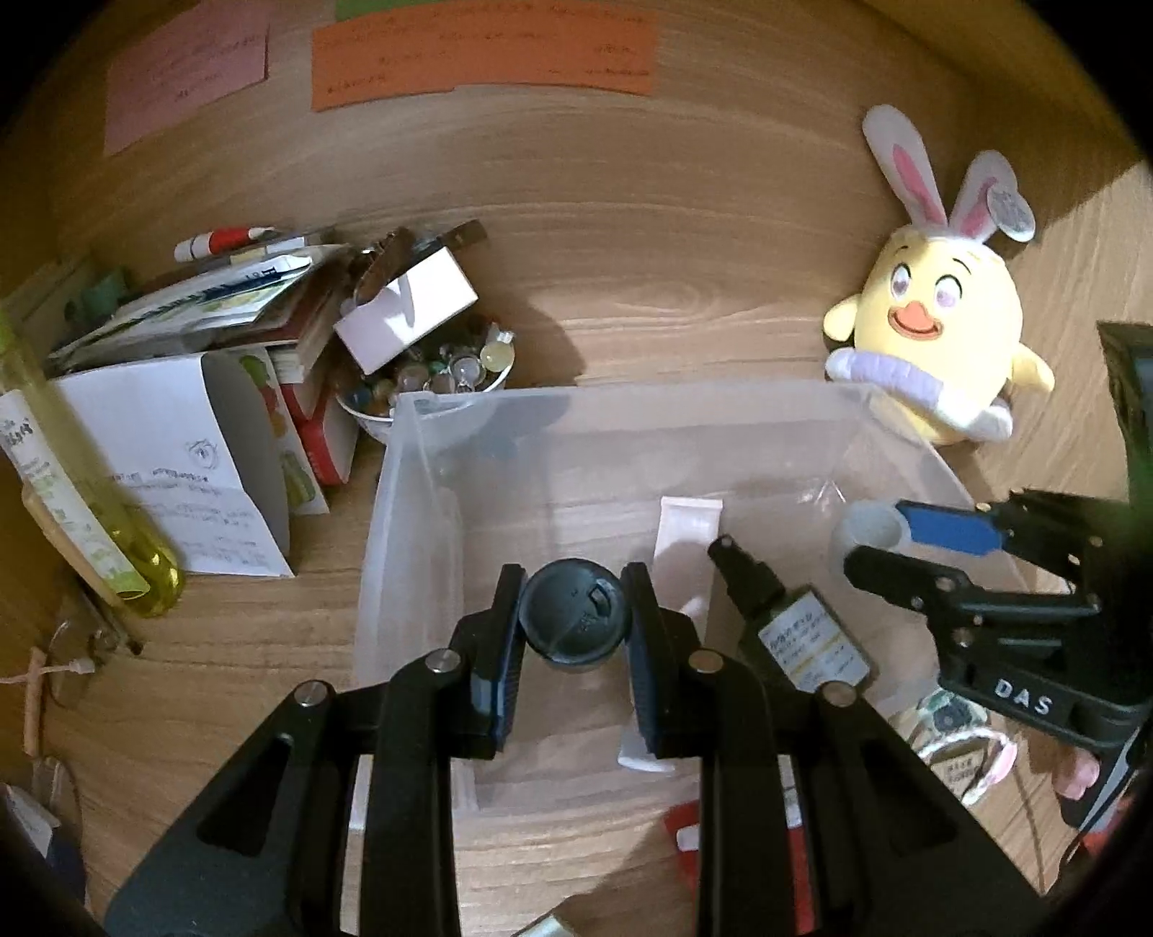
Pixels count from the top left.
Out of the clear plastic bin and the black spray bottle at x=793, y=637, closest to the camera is the black spray bottle.
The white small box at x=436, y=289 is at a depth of 20 centimeters.
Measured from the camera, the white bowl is 22 centimeters away.
